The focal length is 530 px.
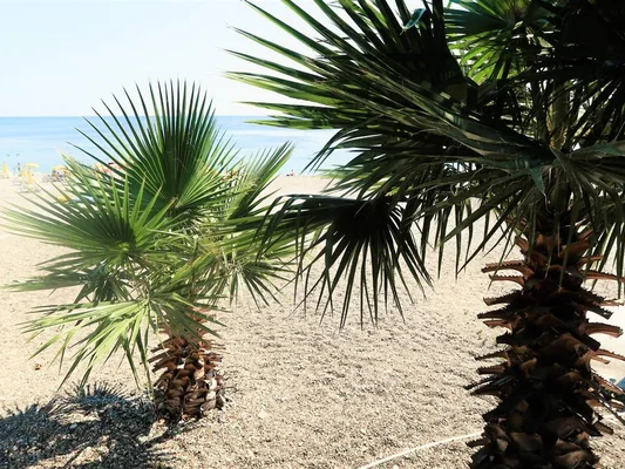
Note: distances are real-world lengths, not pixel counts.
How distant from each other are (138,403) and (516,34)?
334cm

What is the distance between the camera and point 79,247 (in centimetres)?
244

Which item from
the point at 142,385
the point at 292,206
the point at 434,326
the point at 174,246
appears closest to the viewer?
the point at 292,206

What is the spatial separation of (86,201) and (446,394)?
2769mm

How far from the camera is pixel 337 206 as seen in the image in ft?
7.17

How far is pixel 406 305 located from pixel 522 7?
384cm

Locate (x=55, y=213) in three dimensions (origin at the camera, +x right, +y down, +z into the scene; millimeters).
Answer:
(-1184, -95, 2394)

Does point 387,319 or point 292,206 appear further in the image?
point 387,319

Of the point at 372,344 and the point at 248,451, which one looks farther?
the point at 372,344

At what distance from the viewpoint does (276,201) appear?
218cm

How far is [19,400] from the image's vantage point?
3.99m

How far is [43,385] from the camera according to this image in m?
4.26

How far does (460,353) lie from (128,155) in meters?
3.13

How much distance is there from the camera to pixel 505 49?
2031mm

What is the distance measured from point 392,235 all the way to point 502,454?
977mm

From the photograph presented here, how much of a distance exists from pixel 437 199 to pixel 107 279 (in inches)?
66.4

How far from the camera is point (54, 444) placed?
3.24m

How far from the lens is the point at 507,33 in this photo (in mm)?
2231

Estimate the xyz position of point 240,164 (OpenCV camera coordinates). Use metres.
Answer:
(-0.47, -0.46, 3.44)

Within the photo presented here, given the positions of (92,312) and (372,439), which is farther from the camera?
(372,439)

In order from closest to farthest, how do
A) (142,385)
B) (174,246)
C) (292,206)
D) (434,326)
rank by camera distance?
(292,206) < (174,246) < (142,385) < (434,326)

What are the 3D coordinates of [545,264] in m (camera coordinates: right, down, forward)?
(0.87, 0.11, 2.00)

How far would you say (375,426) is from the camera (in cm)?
341
